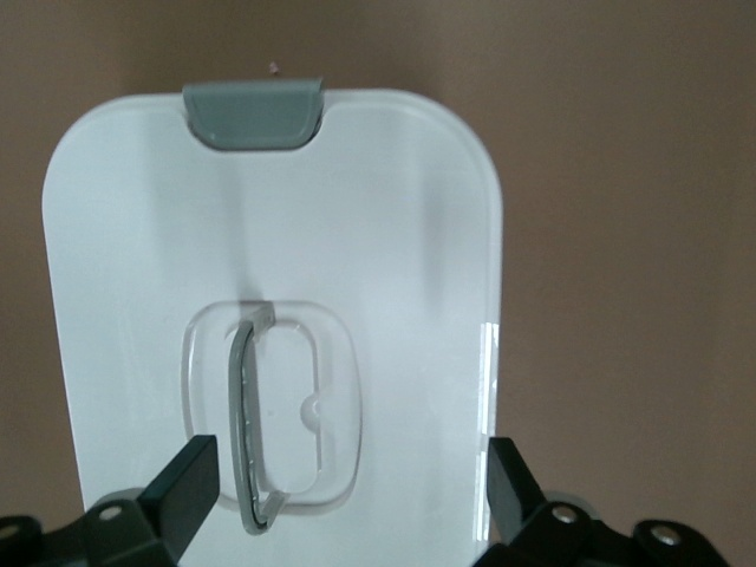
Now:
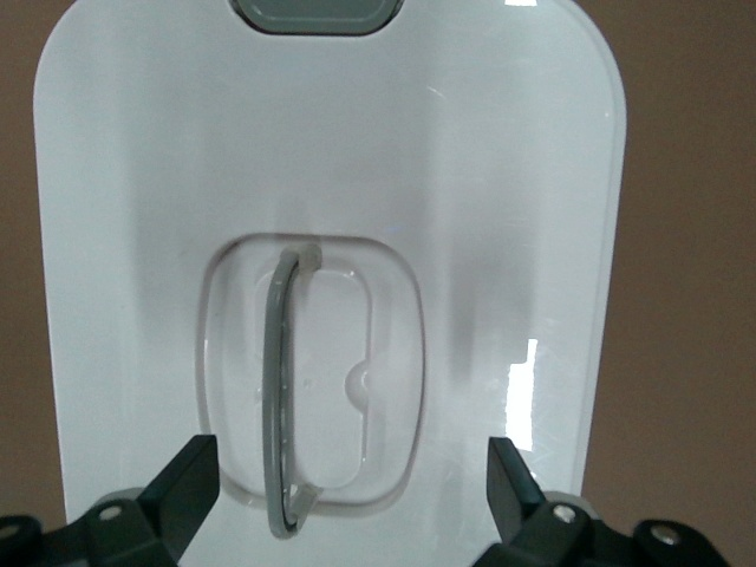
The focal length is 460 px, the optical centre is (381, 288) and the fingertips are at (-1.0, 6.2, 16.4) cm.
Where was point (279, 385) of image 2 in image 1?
[245, 420]
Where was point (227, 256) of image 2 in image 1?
[201, 319]
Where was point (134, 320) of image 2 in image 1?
[131, 371]
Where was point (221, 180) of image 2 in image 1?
[193, 263]
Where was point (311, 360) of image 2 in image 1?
[272, 396]
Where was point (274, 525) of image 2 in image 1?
[247, 524]
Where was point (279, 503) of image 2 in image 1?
[249, 508]
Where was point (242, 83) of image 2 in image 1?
[204, 190]
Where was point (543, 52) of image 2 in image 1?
[430, 153]
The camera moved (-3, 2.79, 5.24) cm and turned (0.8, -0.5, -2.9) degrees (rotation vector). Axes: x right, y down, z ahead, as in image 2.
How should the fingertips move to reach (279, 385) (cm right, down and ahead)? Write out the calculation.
In image 1: (245, 420)
Lens distortion: small
Without the rotation = (245, 420) rotated by (-0.8, 0.5, 2.9) degrees = (242, 420)
Parallax in x = 242 − 279 = -37 px
Pixels from centre = 242 − 381 = -139 px
Depth = (focal length × move right − pixels from centre × move ahead) ÷ parallax = (460 × (-3) − (-139) × 5.24) ÷ (-37) = (-1380 − (-728.36)) ÷ (-37) = -651.64 ÷ (-37) = 17.6 cm
Right of the camera = (x − centre x) × depth ÷ focal length = (279 − 381) × 17.6 ÷ 460 = -3.9 cm
Down from the camera = (y − centre y) × depth ÷ focal length = (385 − 288) × 17.6 ÷ 460 = 3.7 cm
Offset = (right, down, depth) − fingertips = (-3.9, 3.7, 17.6) − (-1.0, 6.2, 16.4) = (-2.9, -2.5, 1.2) cm
Between the fingers? no
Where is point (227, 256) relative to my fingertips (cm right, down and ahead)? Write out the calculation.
In image 1: (201, 319)
Lens distortion: small
Without the rotation = (201, 319) rotated by (-0.8, 0.5, 2.9) degrees = (204, 316)
Parallax in y = 316 − 256 = 60 px
Pixels from centre = 316 − 288 = 28 px
Depth = (focal length × move down − pixels from centre × move ahead) ÷ parallax = (460 × 2.79 − 28 × 5.24) ÷ 60 = (1283.4 − 146.72) ÷ 60 = 1136.68 ÷ 60 = 18.9 cm
Right of the camera = (x − centre x) × depth ÷ focal length = (227 − 381) × 18.9 ÷ 460 = -6.3 cm
Down from the camera = (y − centre y) × depth ÷ focal length = (256 − 288) × 18.9 ÷ 460 = -1.3 cm
Offset = (right, down, depth) − fingertips = (-6.3, -1.3, 18.9) − (-1.0, 6.2, 16.4) = (-5.3, -7.5, 2.5) cm
Between the fingers? no
